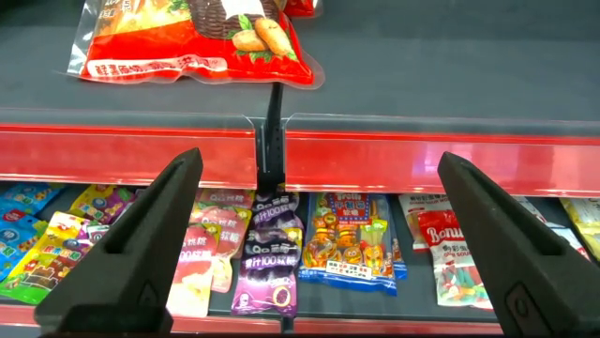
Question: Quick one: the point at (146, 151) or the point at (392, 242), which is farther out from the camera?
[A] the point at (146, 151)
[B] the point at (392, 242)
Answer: B

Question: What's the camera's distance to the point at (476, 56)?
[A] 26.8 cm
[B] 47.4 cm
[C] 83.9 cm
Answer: A

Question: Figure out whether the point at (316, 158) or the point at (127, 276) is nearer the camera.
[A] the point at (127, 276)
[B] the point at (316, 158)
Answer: A

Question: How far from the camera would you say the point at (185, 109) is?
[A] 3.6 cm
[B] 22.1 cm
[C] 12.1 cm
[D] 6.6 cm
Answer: B

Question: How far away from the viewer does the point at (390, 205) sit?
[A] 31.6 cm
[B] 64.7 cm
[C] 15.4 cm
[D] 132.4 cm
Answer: B

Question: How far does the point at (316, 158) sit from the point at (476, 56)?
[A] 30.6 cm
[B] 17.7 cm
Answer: B

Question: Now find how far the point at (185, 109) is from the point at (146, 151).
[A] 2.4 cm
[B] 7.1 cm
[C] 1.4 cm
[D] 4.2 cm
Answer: D

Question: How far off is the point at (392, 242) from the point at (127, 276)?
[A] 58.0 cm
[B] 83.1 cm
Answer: A

